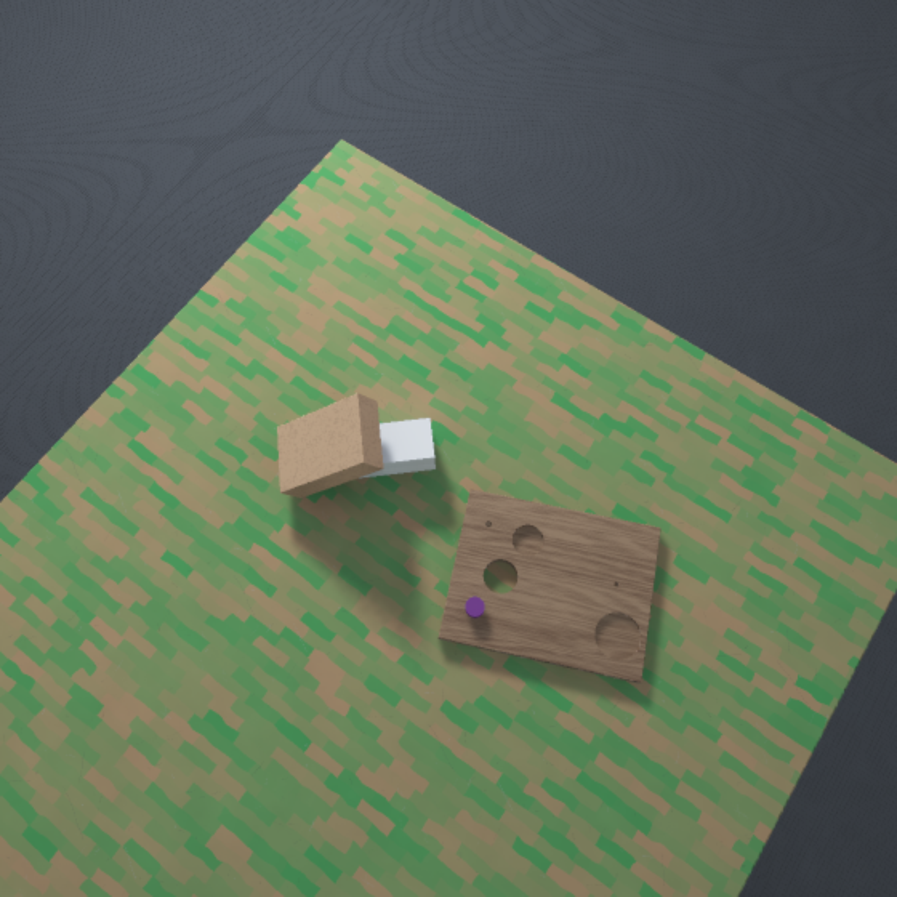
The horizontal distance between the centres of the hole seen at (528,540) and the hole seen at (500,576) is 4.7 cm.
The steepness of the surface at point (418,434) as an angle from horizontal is 0 deg.
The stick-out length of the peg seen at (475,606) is 1.2 cm.
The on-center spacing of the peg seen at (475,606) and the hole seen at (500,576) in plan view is 4.2 cm.
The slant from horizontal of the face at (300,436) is 34 deg.
